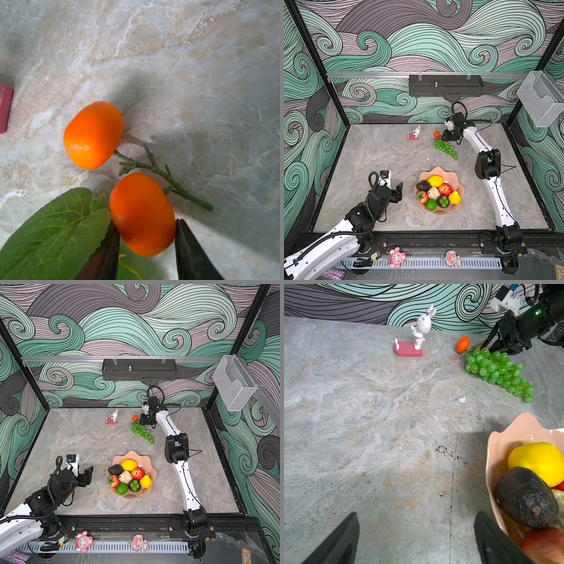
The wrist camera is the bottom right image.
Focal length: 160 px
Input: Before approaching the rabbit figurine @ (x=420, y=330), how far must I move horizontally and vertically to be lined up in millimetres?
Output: right by 14 mm, then up by 115 mm
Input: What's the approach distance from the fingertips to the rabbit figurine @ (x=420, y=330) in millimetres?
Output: around 378 mm
